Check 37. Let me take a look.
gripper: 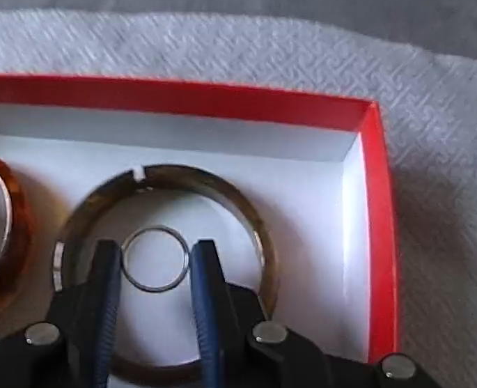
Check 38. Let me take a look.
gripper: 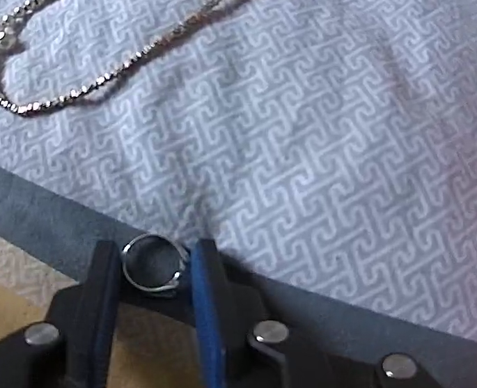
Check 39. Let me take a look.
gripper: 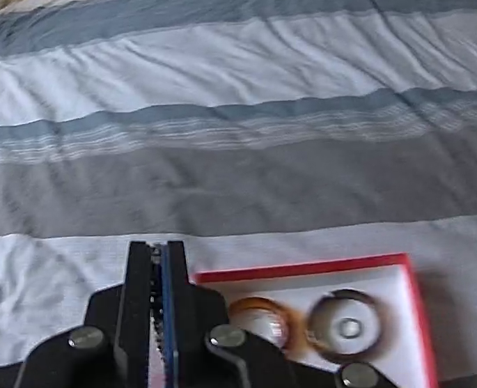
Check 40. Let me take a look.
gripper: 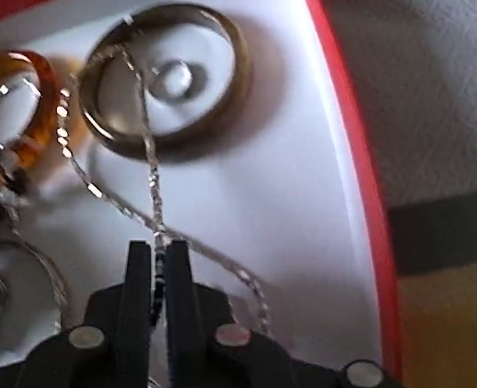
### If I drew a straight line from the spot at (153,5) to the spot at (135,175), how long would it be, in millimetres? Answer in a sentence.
The direct distance between the spot at (153,5) and the spot at (135,175) works out to 77mm.

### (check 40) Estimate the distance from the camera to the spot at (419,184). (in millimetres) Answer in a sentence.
The estimated depth of the spot at (419,184) from the camera is 135mm.

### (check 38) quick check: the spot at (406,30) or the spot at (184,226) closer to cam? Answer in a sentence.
For the spot at (406,30) versus the spot at (184,226), closer to the camera is the spot at (184,226).

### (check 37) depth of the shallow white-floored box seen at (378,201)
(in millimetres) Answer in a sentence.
The camera is separated from the shallow white-floored box seen at (378,201) by 120mm.

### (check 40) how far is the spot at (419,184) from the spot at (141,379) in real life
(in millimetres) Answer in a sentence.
The spot at (141,379) and the spot at (419,184) sit about 105mm from each other.

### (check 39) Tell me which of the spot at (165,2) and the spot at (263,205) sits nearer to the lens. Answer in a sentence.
In the comparison between the spot at (165,2) and the spot at (263,205), the closer to the camera is the spot at (263,205).

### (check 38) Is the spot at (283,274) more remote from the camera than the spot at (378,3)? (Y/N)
N

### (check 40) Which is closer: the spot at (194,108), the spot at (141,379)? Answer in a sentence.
Between the spot at (141,379) and the spot at (194,108), the nearer to the camera turns out to be the spot at (141,379).

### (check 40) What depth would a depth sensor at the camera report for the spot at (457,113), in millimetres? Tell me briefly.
The depth at the spot at (457,113) is 140mm.

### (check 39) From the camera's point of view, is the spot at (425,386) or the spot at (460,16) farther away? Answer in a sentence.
Between the spot at (460,16) and the spot at (425,386), the one lying at greater depth is the spot at (460,16).

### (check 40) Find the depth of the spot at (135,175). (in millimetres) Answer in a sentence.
From where the picture was taken, the spot at (135,175) is about 158mm away.

